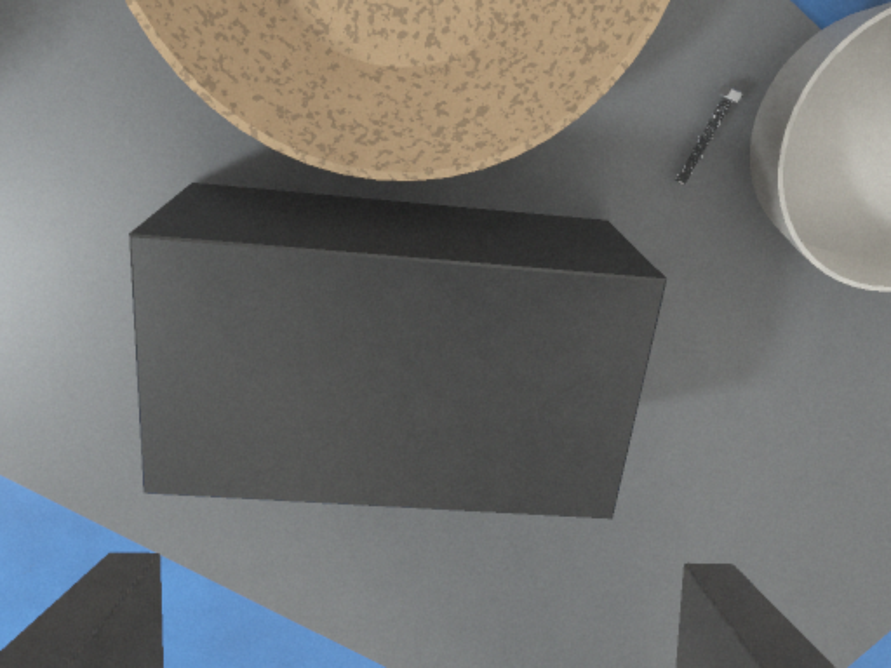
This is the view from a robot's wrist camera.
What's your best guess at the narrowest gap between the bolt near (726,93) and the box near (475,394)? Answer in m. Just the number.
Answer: 0.028
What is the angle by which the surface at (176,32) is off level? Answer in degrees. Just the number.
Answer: 54
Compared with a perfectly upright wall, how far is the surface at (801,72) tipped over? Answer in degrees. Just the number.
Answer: 7
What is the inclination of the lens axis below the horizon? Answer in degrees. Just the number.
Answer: 67
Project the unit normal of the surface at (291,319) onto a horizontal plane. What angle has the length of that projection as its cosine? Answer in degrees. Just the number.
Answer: 90
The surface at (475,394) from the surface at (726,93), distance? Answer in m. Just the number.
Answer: 0.144
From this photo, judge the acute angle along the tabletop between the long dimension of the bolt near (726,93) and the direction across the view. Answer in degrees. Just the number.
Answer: 65
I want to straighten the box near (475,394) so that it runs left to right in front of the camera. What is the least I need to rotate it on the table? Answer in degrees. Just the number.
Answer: 6
